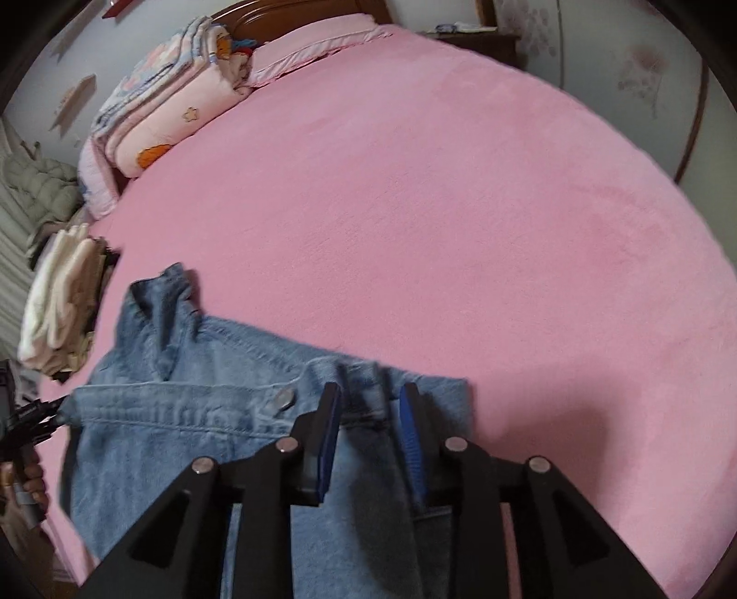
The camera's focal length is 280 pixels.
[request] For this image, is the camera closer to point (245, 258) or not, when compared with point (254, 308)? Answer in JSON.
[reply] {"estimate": false}
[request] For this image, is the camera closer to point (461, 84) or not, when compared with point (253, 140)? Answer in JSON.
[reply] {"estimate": true}
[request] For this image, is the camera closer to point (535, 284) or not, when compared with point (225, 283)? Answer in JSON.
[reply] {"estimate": true}
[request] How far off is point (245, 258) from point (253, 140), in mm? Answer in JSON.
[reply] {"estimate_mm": 330}
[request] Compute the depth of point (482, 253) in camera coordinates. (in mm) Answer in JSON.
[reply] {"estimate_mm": 177}
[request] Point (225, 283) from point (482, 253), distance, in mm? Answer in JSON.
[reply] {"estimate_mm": 224}
